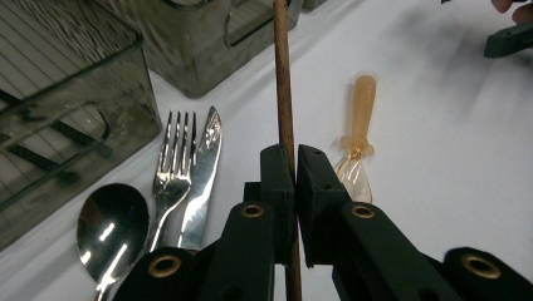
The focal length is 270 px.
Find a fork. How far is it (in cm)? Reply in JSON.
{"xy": [171, 187], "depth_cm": 17.3}
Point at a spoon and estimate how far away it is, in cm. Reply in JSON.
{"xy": [113, 216], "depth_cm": 14.4}
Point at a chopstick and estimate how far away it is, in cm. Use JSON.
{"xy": [293, 279], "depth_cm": 8.6}
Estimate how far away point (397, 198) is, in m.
0.198
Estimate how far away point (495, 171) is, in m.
0.226
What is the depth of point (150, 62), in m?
0.215
